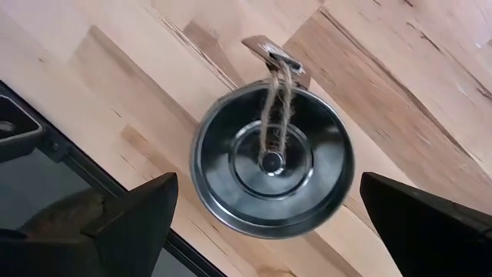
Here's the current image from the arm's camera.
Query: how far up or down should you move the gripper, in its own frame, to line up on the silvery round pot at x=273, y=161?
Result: 0.6 centimetres up
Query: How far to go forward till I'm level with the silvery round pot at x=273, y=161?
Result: 1.0 centimetres
